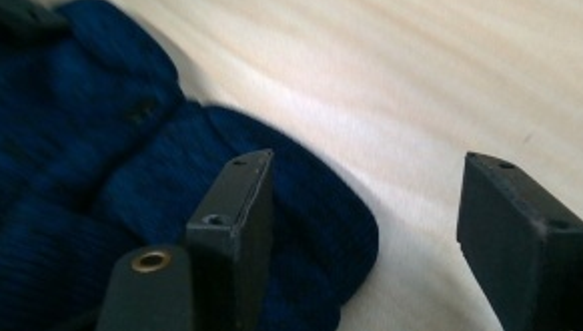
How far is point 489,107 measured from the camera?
14.5 centimetres

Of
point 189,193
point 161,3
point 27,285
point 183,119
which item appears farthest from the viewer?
point 161,3

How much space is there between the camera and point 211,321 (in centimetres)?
7.1

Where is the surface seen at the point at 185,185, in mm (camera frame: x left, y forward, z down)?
(29, 122, 5)

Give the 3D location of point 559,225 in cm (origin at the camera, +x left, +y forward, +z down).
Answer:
(-4.1, 6.4, 0.9)

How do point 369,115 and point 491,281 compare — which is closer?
point 491,281

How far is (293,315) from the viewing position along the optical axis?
97mm

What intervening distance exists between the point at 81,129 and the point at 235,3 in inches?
3.31

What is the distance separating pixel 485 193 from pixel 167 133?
0.311 ft

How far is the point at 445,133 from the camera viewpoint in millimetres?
144

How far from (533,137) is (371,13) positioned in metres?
0.078

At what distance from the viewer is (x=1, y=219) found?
113 millimetres

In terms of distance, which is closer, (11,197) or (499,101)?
(11,197)

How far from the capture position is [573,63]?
0.147m

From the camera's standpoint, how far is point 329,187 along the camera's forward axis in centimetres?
11.8

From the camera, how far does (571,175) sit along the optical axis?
130 mm

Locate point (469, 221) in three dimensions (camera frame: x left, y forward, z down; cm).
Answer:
(-3.9, 9.2, 1.2)

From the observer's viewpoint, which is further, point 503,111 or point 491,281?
point 503,111

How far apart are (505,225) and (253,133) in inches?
3.19

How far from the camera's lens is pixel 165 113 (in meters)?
0.145

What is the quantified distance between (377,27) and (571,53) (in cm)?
7.1

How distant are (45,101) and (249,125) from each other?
0.069 m

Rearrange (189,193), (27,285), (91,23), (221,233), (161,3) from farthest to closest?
(161,3) → (91,23) → (189,193) → (27,285) → (221,233)
